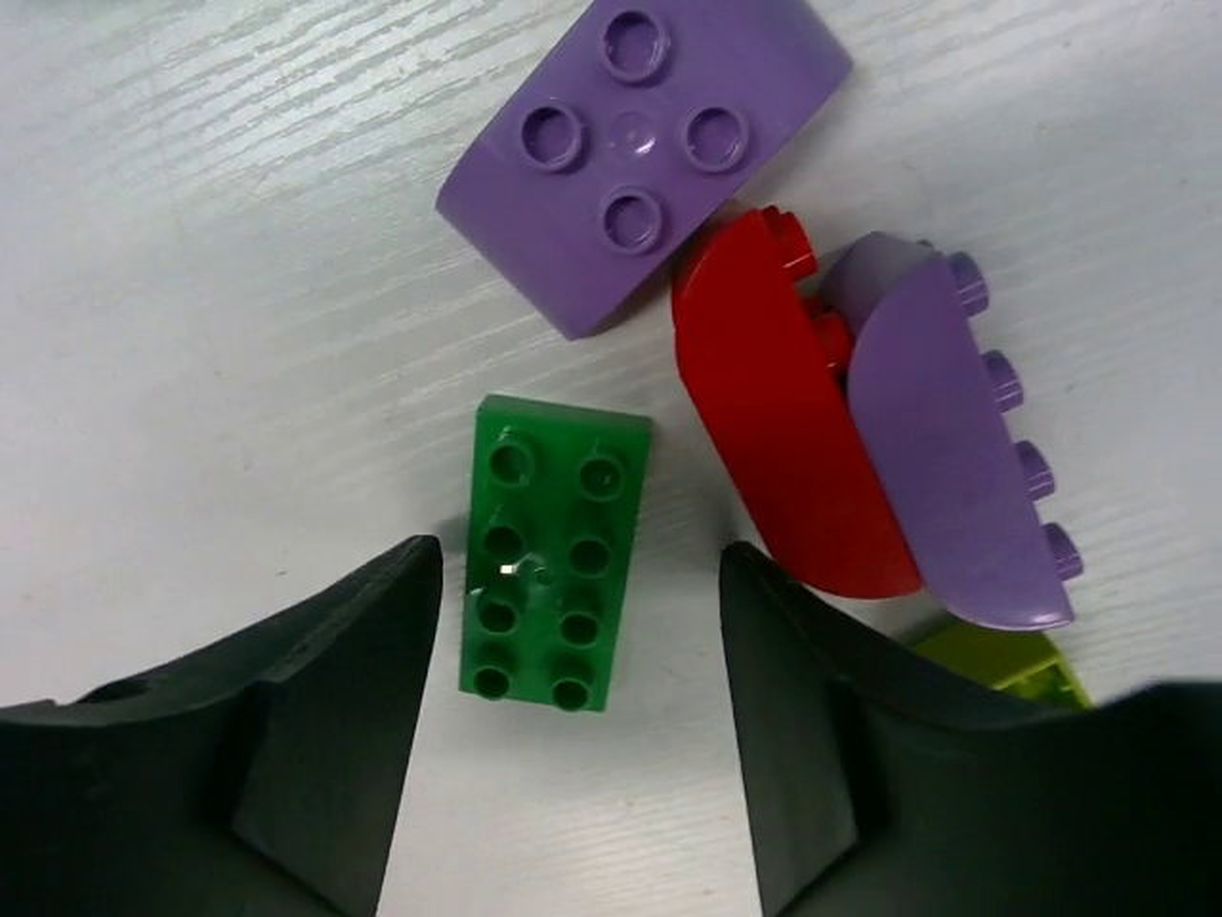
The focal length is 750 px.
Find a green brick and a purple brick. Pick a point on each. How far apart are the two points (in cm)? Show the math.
Green brick: pixel (558, 476), depth ~ 13.5 cm
Purple brick: pixel (663, 100), depth ~ 10.0 cm
Difference across the image ~ 5.4 cm
Depth difference = 13.5 - 10.0 = 3.5 cm
Straight-line distance = sqrt(difference across the image**2 + depth difference**2) = sqrt(5.4**2 + 3.5**2) = 6.4 cm
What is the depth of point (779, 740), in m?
0.08
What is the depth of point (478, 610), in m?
0.14
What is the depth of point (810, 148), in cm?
12.0
